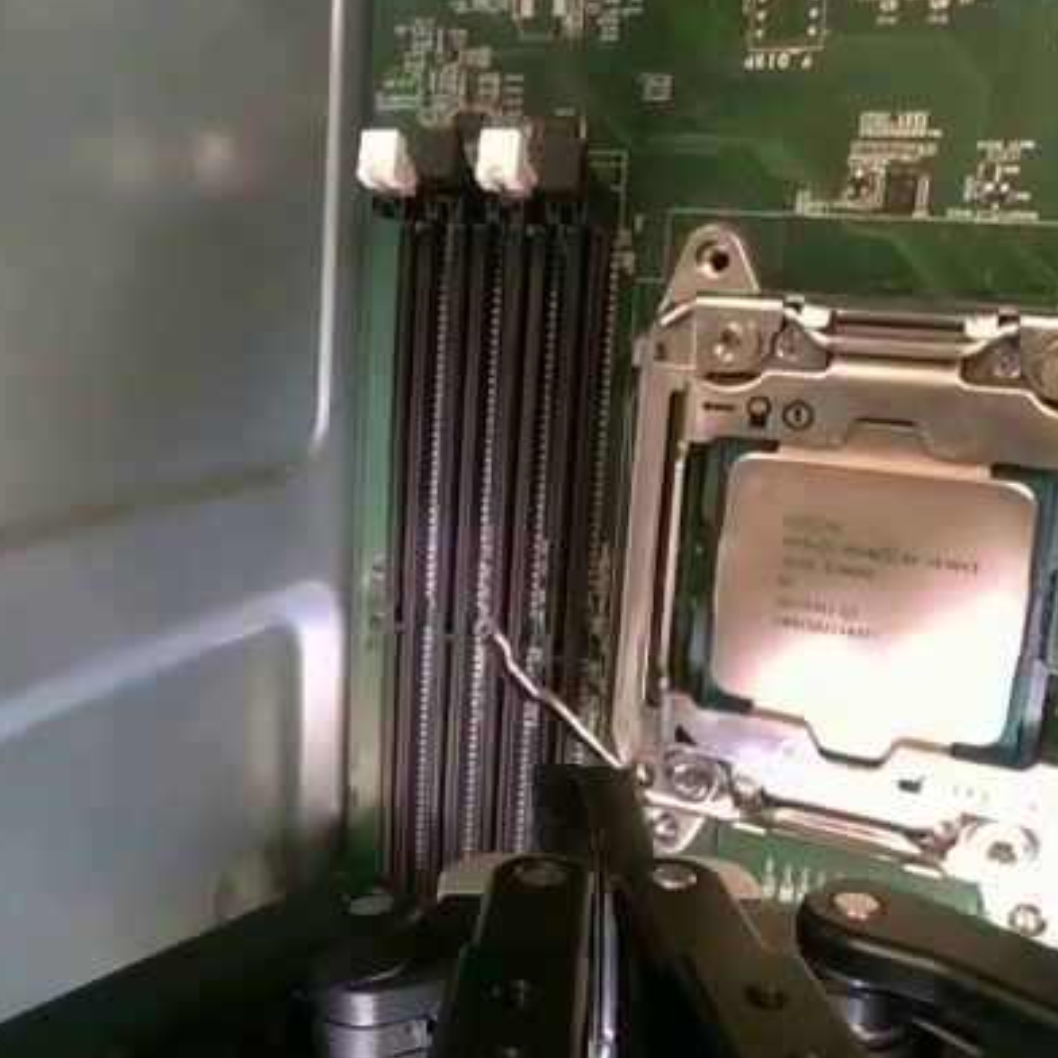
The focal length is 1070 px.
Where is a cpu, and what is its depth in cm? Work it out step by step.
Location: (873, 605)
Endpoints: (712, 596), (1027, 624)
Size in the image = √((1027 − 712)² + (624 − 596)²) = 316 px
Real size ≈ 4.3 cm
Depth = focal length × real size / size in the image = 1070 × 4.3 / 316 = 14.6 cm
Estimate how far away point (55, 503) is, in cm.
13.5
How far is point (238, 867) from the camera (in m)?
0.188
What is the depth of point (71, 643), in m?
0.141
